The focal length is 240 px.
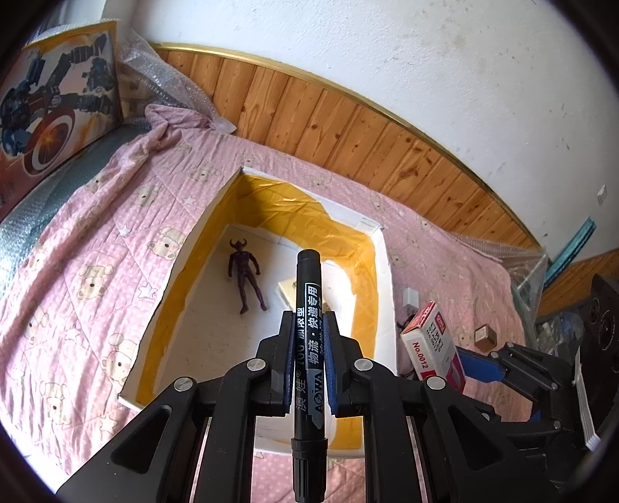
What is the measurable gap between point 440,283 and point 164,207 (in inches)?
24.66

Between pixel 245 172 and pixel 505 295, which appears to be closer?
pixel 245 172

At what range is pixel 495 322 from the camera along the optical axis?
0.553 meters

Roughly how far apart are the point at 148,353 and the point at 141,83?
63.9cm

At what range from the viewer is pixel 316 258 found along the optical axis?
136 mm

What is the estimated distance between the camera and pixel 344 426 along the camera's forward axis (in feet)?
0.748

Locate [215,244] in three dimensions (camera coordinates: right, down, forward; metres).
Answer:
(-0.135, -0.018, 0.338)

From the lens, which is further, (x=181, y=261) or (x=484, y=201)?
(x=484, y=201)

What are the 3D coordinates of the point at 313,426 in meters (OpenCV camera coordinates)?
(0.003, 0.072, 0.083)

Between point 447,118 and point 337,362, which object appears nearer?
point 337,362

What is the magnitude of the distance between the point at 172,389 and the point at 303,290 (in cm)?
7.9

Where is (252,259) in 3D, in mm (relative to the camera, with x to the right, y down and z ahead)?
(-81, 5, 351)

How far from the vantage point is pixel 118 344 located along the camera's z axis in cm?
20.6

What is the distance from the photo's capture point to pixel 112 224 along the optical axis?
0.291m

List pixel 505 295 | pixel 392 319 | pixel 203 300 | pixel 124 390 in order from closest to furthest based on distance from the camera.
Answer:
pixel 124 390
pixel 392 319
pixel 203 300
pixel 505 295

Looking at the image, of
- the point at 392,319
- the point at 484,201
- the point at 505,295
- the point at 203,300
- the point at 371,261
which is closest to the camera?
the point at 392,319

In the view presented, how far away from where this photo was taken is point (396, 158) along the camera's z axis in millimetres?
589

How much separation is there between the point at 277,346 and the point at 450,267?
0.669 meters

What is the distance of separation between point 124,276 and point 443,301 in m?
0.628

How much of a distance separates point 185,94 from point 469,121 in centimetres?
75.4

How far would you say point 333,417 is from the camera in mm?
257

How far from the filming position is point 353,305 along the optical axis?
13.60 inches

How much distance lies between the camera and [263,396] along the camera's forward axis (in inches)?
2.69
